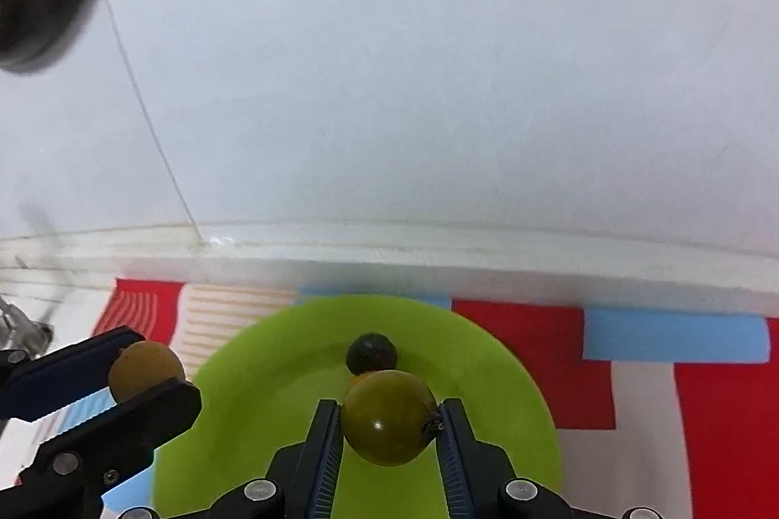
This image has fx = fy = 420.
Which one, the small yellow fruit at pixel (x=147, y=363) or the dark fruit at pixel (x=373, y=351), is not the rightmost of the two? the small yellow fruit
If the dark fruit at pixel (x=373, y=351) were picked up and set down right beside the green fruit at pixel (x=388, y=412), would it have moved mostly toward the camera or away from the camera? toward the camera
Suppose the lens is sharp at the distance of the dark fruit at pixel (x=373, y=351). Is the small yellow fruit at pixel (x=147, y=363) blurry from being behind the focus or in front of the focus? in front of the focus
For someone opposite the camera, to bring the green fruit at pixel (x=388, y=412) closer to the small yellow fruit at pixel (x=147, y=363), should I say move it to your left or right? right
